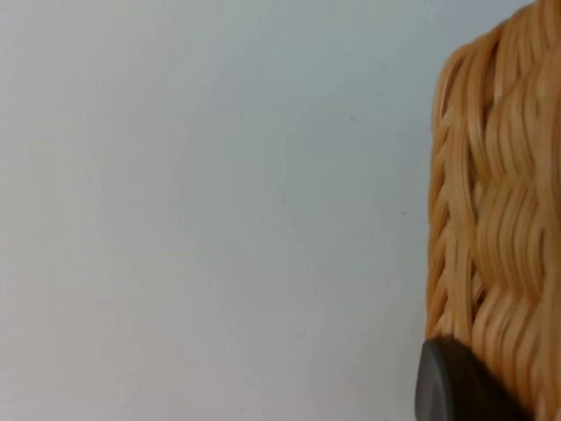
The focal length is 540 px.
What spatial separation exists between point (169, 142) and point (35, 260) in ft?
0.243

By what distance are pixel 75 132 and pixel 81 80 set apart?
0.024m

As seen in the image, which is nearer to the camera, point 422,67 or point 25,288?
point 25,288

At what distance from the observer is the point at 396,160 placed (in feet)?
0.927

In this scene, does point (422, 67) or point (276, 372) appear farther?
point (422, 67)

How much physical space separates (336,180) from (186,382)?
118 millimetres

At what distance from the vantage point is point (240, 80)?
10.19 inches

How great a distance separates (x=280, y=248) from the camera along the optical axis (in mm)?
250

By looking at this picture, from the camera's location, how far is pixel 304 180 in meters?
0.260

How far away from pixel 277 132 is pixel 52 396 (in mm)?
149

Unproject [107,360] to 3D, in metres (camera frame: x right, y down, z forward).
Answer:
(-0.070, 0.056, 0.215)

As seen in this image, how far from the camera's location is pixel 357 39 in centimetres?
28.8

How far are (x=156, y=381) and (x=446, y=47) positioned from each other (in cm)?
23.6

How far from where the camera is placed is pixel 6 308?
20.5 centimetres

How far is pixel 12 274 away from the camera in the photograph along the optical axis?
0.208 metres

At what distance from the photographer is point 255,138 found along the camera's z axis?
0.256 meters

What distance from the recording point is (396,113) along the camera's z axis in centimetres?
28.8

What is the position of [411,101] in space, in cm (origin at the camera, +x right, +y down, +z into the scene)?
(6.9, -6.5, 29.3)

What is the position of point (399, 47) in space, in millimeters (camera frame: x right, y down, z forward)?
(63, -95, 297)

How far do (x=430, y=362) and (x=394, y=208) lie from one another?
17.3 cm

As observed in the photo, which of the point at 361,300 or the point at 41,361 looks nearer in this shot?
the point at 41,361
